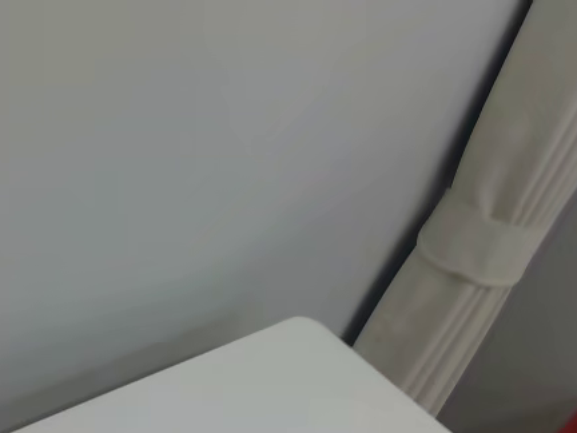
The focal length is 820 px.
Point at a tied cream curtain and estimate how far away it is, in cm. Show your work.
Position in the image: (481, 241)
Edge pixels: (456, 173), (551, 224)
Span in the image = √((551 - 456)² + (224 - 173)²) = 108 px
Real span ≈ 16.0 cm
Distance from the camera = focal length · real span / span in the image = 820 · 16.0 / 108 = 121.5 cm
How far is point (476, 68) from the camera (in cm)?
110.1
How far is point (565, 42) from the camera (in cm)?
103.7
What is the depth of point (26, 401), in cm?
83.8
